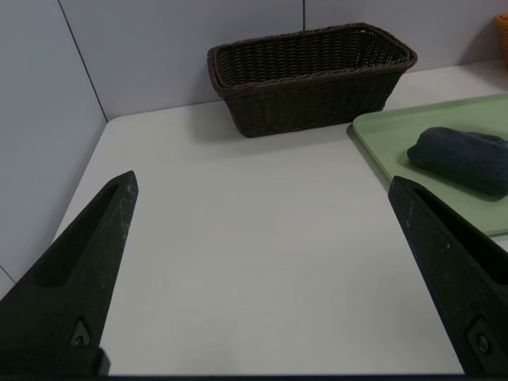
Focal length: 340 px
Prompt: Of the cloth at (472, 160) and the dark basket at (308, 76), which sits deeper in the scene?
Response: The dark basket

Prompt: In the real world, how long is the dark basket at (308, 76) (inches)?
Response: 11.0 in

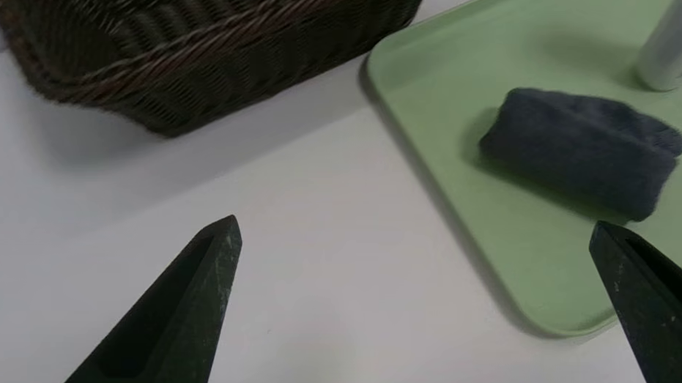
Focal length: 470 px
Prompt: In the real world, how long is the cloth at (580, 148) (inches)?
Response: 4.3 in

